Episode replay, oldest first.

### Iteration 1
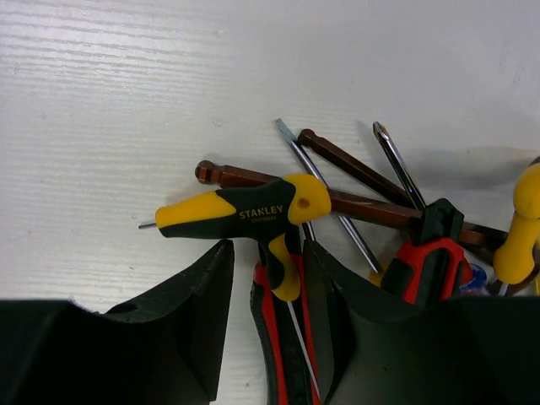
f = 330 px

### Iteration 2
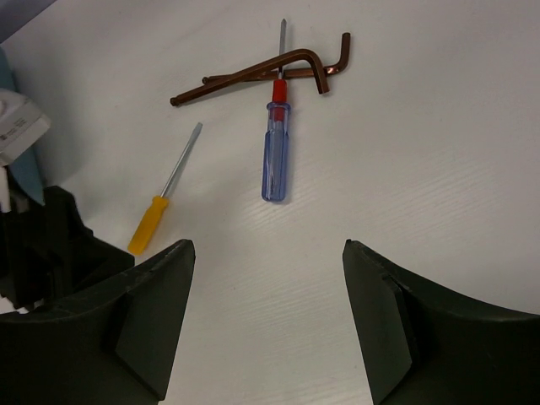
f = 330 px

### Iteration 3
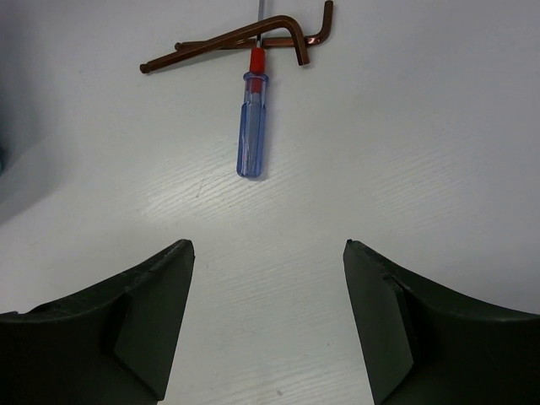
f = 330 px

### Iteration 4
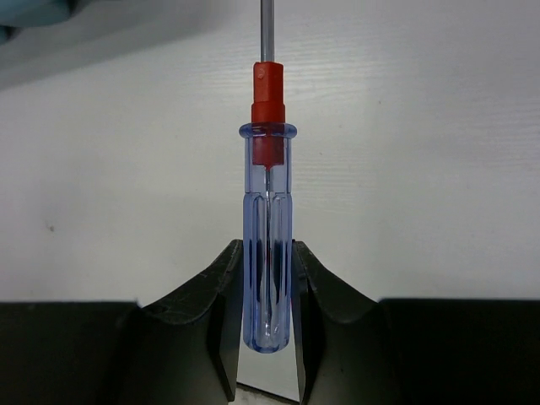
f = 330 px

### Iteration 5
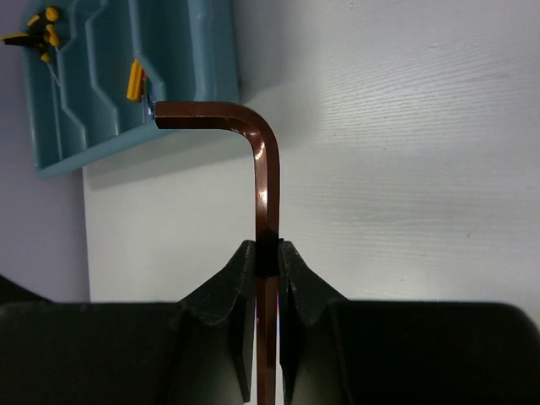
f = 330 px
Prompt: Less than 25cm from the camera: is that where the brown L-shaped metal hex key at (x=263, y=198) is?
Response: Yes.

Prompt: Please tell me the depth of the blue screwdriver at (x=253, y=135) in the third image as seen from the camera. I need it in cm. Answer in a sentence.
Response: Its depth is about 29.8cm.

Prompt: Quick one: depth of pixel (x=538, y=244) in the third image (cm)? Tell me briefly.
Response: Approximately 24.6cm.

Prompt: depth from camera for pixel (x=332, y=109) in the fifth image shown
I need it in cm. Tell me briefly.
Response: Approximately 30.4cm.

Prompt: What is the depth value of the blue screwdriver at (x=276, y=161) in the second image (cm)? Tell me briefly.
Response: 31.2cm, roughly.

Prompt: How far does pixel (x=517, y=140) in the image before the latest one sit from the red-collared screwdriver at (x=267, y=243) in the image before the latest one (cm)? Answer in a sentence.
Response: That's roughly 20.9cm.

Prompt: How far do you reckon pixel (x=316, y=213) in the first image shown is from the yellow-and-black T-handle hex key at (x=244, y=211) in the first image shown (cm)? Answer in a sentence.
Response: It's about 2.8cm.

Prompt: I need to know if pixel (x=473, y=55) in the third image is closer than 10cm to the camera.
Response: No.

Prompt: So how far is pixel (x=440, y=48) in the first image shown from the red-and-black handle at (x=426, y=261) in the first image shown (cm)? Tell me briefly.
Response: Around 10.2cm, point to point.

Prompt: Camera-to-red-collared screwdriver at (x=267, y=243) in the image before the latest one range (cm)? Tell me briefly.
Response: Depth: 13.5cm.

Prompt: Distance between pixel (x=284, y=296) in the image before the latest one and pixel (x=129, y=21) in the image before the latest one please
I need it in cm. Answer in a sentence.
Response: My estimate is 35.4cm.

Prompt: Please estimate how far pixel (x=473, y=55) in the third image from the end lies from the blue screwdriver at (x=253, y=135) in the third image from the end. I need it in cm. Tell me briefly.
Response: Close to 19.3cm.

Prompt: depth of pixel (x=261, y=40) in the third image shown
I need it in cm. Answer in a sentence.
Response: I'd say 31.2cm.

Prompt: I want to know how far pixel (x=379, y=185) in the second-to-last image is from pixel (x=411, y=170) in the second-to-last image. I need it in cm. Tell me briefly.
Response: Around 2.7cm, point to point.

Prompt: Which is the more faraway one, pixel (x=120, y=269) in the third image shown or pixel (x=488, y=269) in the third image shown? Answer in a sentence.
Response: My answer is pixel (x=120, y=269) in the third image shown.

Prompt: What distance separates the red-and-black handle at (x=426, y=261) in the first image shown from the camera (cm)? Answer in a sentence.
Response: It's about 14.4cm away.

